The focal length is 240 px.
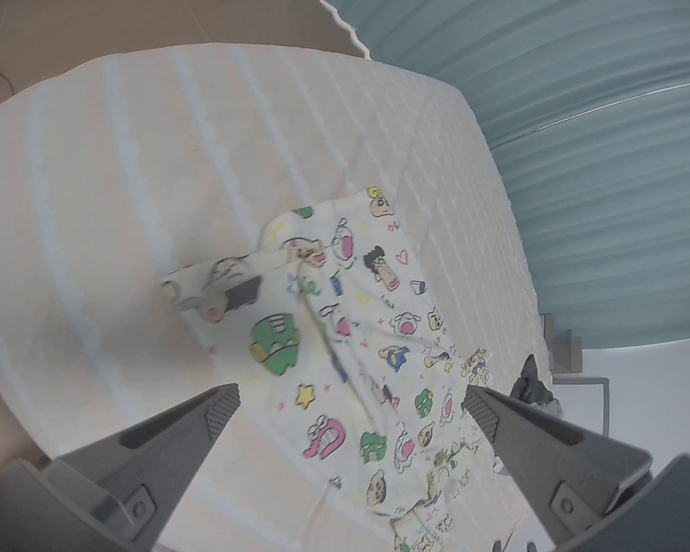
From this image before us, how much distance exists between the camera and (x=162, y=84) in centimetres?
16.1

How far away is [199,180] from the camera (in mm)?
184

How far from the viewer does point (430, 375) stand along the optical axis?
345 mm

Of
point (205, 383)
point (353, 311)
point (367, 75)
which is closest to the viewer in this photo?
point (205, 383)

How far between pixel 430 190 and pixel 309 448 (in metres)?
0.465

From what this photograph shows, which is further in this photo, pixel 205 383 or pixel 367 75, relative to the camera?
pixel 367 75

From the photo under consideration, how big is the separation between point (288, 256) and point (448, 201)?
1.405 ft

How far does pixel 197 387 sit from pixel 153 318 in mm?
62

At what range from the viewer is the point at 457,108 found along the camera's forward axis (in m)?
0.744

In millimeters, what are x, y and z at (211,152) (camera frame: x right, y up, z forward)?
(-126, 115, 193)

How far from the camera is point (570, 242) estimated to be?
3.581 feet

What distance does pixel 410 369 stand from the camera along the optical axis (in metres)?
0.317

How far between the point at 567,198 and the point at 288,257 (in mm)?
1548

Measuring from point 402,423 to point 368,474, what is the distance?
0.085 m

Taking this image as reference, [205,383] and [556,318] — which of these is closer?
[205,383]

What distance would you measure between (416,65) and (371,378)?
1599mm

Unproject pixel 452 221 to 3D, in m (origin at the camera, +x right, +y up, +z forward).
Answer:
(0.234, 0.119, 0.490)

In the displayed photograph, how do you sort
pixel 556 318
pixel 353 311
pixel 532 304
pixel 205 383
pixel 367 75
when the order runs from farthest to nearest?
pixel 556 318
pixel 532 304
pixel 367 75
pixel 353 311
pixel 205 383

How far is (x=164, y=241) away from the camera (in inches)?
6.33

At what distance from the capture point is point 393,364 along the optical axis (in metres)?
0.294

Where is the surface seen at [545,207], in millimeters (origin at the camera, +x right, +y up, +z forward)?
(1150, 392, 1089)

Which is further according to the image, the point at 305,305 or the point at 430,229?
the point at 430,229

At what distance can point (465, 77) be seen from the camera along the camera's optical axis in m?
0.963
